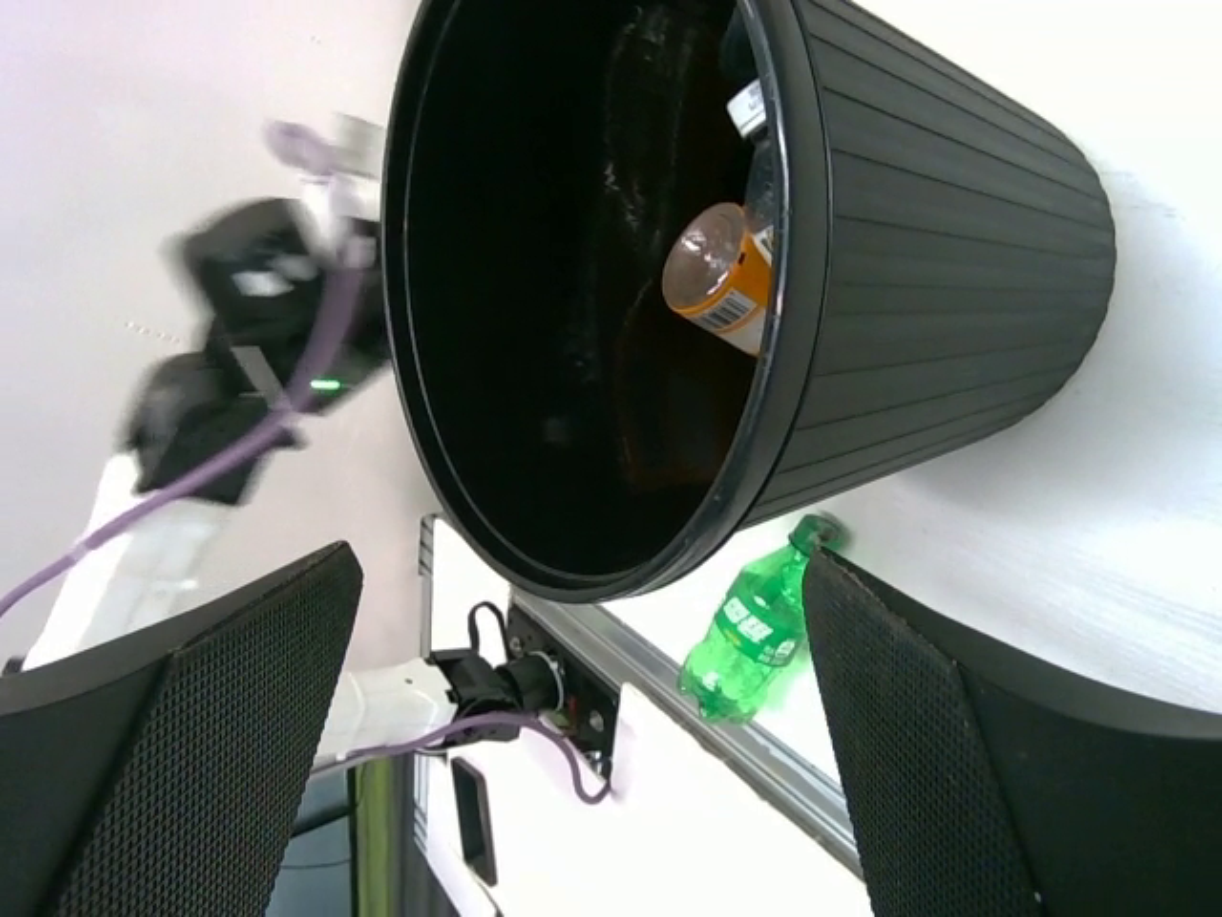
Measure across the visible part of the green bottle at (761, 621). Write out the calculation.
Physical size: about 16.3 cm
Edges: (703, 715), (827, 517)
Apparent size = sqrt((827 - 703)^2 + (715 - 517)^2) = 234 px
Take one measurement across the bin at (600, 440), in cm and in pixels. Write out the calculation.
Physical size: about 32.9 cm
Edges: (388, 300), (1106, 300)
Apparent size = 1106 - 388 = 718 px
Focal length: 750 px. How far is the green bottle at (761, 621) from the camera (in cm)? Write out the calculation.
Depth = focal length * physical size / apparent size = 750 * 16.3 / 234 = 52.2 cm
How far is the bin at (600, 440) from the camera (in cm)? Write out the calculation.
Depth = focal length * physical size / apparent size = 750 * 32.9 / 718 = 34.4 cm
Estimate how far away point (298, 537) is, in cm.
90.6
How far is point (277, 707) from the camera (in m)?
0.113
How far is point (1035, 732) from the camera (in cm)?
6.7
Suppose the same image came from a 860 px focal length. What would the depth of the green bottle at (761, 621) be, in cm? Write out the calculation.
Depth = focal length * physical size / apparent size = 860 * 16.3 / 234 = 59.9 cm
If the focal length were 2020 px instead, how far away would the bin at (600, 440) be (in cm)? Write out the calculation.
Depth = focal length * physical size / apparent size = 2020 * 32.9 / 718 = 92.6 cm
